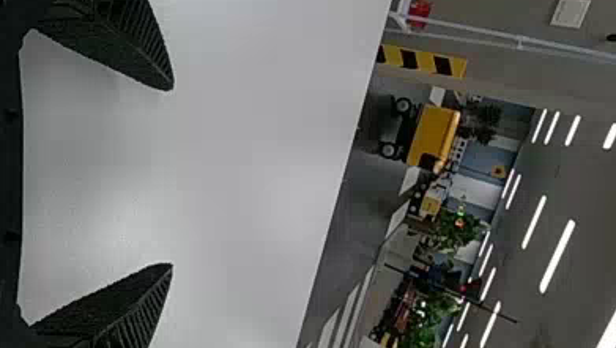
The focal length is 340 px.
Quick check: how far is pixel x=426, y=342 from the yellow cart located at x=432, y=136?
7.45 m

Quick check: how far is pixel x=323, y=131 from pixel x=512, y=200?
11.14 m

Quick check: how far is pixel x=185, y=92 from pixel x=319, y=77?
0.18 m

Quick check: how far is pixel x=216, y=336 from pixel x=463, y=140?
11.46 m

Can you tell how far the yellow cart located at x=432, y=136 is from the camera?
3.79 m

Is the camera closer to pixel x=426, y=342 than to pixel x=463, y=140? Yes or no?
Yes

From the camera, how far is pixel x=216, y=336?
0.34 m

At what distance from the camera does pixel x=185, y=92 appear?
0.21 m

